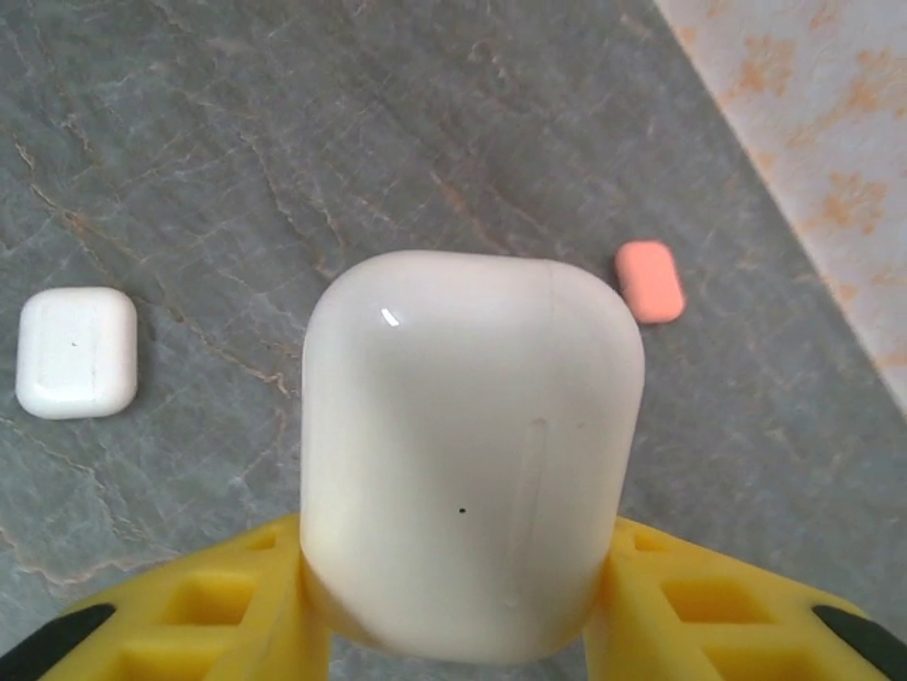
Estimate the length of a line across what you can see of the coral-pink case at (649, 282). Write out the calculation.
Real size ≈ 6.0 cm
Opposite edges: (637, 241), (661, 323)
Size in pixels = √((661 − 637)² + (323 − 241)²) = 85 px
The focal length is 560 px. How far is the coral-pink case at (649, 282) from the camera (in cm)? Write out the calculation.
Distance from the camera = focal length × real size ÷ size in pixels = 560 × 6.0 ÷ 85 = 39.5 cm
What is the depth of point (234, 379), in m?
0.278
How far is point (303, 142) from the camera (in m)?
0.334
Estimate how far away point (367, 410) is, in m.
0.073
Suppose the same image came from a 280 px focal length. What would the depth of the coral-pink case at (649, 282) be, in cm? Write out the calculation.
Distance from the camera = focal length × real size ÷ size in pixels = 280 × 6.0 ÷ 85 = 19.8 cm
